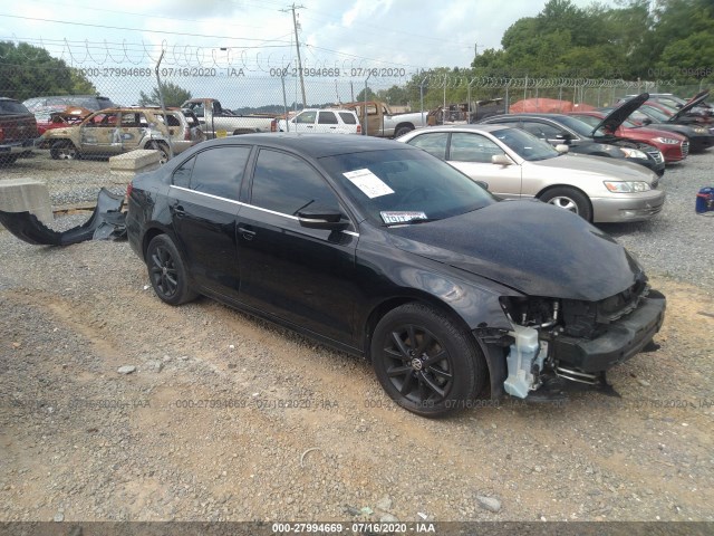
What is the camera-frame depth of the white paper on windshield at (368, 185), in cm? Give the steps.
Edges: (342, 174), (394, 192)
Real size across the view ≈ 37.6 cm
Size in the image = √((394 − 342)² + (192 − 174)²) = 55 px
Focal length ≈ 500 px
Depth = focal length × real size / size in the image = 500 × 37.6 / 55 = 341.8 cm
